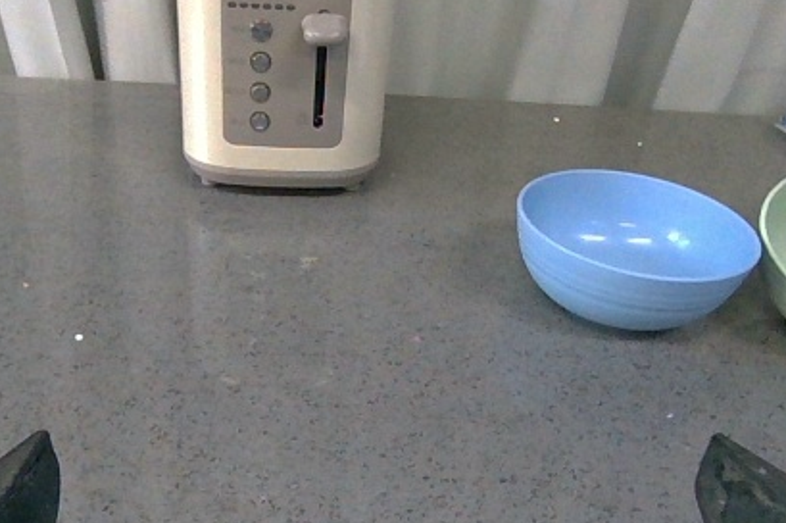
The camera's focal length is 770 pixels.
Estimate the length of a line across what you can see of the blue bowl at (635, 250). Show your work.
Real size: about 12.0 cm
Edges: (517, 223), (743, 279)
Size in the image = sqrt((743 - 517)^2 + (279 - 223)^2) = 233 px
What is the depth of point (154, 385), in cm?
39.7
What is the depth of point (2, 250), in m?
0.51
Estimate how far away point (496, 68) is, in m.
0.79
